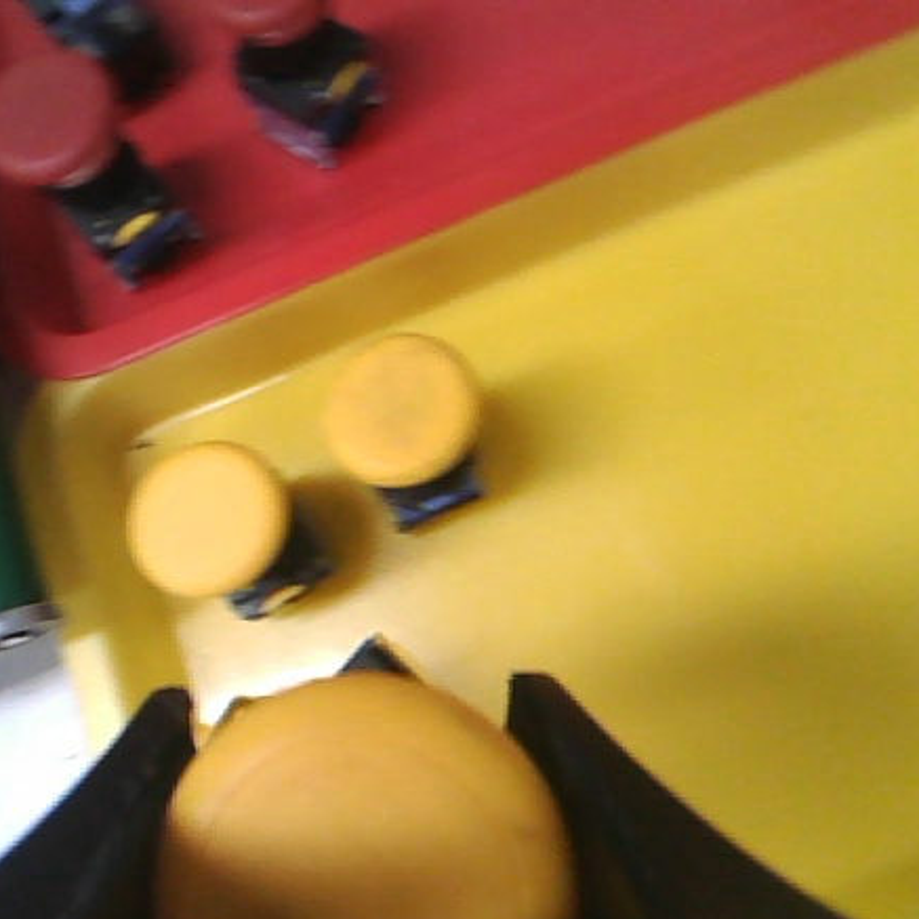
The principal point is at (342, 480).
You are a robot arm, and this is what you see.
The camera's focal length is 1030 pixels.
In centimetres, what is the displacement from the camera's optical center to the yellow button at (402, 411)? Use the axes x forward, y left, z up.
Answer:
(25.1, -1.5, 1.7)
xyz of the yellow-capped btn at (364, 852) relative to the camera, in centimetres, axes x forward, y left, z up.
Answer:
(8.5, -0.2, -3.1)
